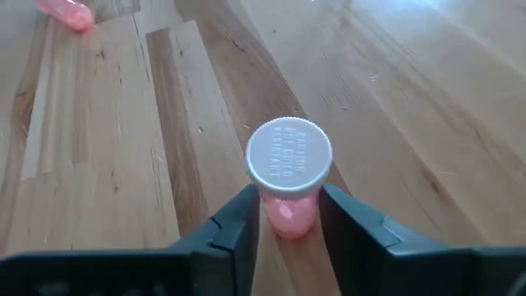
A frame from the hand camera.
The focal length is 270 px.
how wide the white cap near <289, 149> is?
2.7 cm

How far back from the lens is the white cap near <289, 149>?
8.3 cm

